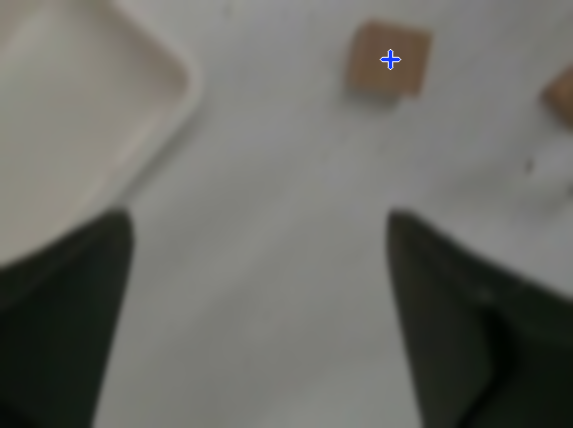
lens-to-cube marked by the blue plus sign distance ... 10 in.
